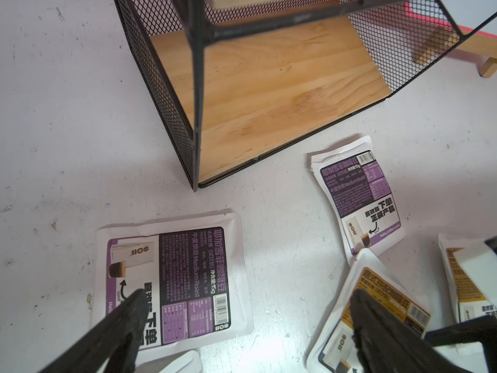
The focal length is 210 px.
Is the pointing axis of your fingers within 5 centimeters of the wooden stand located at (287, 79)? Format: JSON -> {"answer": false}
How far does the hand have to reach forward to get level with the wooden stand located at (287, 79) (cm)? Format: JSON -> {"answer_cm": 20.8}
